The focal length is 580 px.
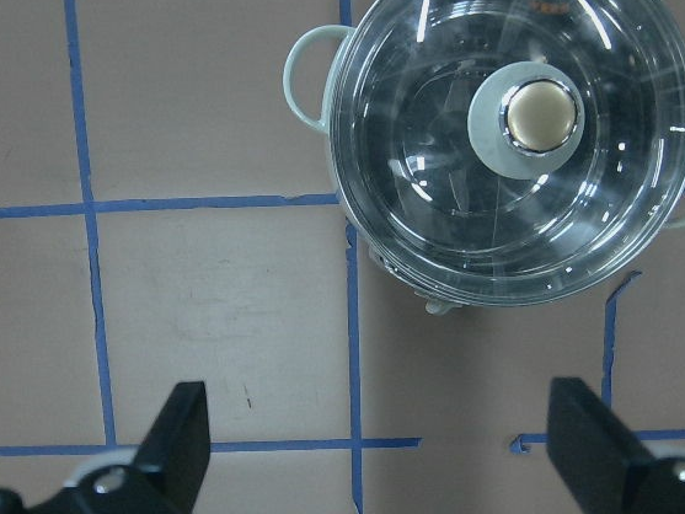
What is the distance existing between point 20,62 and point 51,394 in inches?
12.17

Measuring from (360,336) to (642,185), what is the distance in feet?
0.885

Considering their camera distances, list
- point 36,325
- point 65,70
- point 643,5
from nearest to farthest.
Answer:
point 643,5
point 65,70
point 36,325

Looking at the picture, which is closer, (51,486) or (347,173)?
(347,173)

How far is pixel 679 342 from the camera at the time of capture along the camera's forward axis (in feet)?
1.787

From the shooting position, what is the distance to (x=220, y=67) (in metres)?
0.504

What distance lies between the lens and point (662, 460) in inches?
4.11

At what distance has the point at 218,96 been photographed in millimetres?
508

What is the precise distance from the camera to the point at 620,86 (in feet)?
1.289

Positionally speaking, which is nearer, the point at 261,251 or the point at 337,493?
the point at 261,251

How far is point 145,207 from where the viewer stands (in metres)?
0.524

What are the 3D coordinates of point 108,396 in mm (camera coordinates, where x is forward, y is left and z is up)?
(554, 226, -135)

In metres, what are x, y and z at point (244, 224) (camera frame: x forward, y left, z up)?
(0.527, 0.090, 0.030)

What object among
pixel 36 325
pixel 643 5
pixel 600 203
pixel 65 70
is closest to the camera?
pixel 643 5

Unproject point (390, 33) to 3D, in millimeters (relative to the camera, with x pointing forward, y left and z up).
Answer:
(380, -32, 147)

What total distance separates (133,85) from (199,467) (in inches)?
17.62

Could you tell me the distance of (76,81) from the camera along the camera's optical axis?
0.505 metres

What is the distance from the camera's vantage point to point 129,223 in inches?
20.71

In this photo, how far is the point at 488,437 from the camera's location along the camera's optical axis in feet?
1.839

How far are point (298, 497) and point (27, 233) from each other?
362 millimetres

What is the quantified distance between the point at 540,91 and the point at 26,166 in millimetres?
444

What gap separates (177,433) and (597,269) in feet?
1.123

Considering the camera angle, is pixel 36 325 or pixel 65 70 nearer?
pixel 65 70
